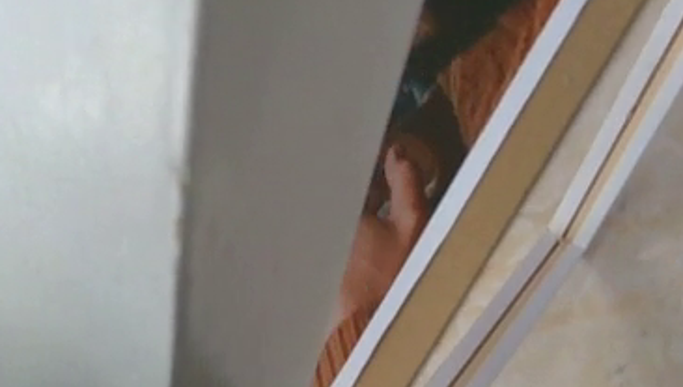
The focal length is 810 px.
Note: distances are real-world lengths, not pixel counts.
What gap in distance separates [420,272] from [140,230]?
1.490ft

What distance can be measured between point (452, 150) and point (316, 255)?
1.462ft

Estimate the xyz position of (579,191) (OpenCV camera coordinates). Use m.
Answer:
(0.118, 0.001, 0.448)

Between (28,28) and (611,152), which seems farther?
(611,152)

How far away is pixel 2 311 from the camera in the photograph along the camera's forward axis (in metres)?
0.066

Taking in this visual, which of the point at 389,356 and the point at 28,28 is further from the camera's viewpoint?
the point at 389,356

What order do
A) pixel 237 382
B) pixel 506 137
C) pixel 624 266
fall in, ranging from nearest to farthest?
pixel 237 382, pixel 624 266, pixel 506 137

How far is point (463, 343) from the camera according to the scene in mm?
468

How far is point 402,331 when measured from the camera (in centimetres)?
50.1

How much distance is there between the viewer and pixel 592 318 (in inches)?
16.61

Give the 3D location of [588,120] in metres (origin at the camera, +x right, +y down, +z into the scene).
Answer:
(0.123, -0.036, 0.457)

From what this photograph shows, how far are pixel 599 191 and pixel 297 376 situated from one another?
383 millimetres

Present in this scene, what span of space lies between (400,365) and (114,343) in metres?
0.445

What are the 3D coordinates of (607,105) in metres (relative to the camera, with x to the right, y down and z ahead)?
(0.130, -0.042, 0.452)

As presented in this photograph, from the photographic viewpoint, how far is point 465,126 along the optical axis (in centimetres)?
50.9

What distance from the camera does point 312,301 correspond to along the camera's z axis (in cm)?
7.6

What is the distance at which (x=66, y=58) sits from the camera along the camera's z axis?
0.050 metres

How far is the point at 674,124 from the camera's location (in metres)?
0.424

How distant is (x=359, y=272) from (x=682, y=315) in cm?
20.0

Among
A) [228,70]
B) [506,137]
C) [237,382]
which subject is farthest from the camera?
[506,137]

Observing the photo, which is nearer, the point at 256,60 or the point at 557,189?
the point at 256,60

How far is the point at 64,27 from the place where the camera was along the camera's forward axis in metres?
0.049
